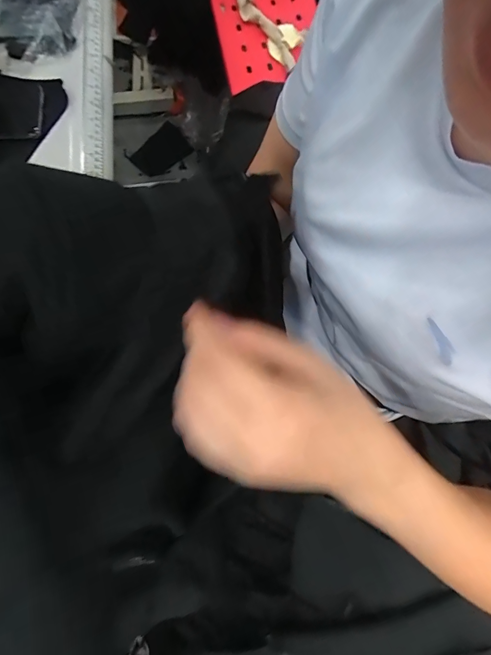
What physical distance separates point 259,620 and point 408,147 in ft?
1.512

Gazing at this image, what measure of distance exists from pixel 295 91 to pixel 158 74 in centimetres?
128.3

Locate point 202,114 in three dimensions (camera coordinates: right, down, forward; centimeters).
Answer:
(-15.6, -77.5, 116.1)

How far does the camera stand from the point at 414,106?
18.2 centimetres

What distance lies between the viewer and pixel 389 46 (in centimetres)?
18.1

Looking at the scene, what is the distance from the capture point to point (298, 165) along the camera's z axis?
0.845ft

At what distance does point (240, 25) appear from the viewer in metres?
0.772

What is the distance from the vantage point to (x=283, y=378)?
172 mm

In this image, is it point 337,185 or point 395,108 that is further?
point 337,185

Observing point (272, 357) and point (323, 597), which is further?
point (323, 597)

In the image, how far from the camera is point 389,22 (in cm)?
17.6

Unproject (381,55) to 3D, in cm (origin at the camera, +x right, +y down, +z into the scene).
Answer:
(7.7, -15.7, 18.6)

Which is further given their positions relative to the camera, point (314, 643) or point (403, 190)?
point (314, 643)

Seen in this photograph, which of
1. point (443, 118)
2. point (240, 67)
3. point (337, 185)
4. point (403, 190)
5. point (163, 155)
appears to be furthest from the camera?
point (163, 155)

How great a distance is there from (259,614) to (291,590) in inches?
1.65

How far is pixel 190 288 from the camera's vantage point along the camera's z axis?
0.215 metres

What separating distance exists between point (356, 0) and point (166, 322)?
0.703 ft

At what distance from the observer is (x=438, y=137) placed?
0.177m

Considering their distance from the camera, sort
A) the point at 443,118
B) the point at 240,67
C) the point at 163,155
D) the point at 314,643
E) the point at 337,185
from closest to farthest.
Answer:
the point at 443,118 < the point at 337,185 < the point at 314,643 < the point at 240,67 < the point at 163,155

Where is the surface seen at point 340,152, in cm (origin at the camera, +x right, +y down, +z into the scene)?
(6.3, -11.7, 21.9)

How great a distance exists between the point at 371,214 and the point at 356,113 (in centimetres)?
6.5

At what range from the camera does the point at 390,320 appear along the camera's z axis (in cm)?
22.3

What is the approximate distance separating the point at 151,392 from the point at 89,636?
6.87 inches
